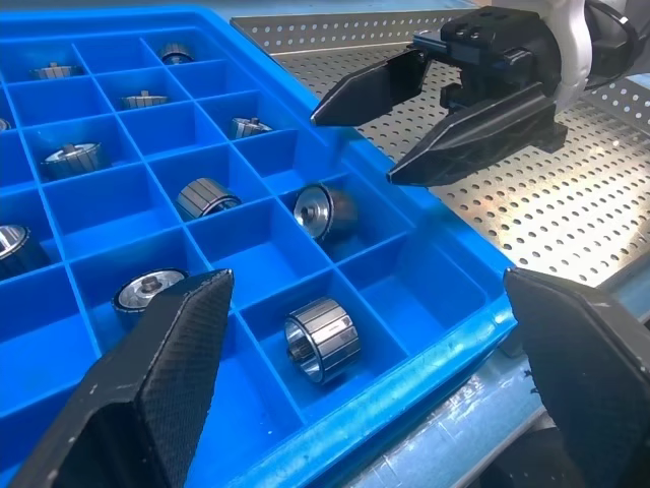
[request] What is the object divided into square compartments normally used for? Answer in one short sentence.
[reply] It is used to keep small parts sorted and apart from each other.
[request] How far would I have to move to get from the spot at (555, 74) to the metal rollers at (322, 342) in a straight line?
[reply] 166 millimeters
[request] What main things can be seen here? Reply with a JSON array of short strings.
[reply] ["blue divided tray", "metal cylindrical parts", "black gripper fingers", "robot arm", "perforated metal surface"]
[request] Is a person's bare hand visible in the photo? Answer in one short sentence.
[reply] No, no bare hand is visible.
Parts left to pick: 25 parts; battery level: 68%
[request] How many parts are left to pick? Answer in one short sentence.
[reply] There are 25 parts left to pick.
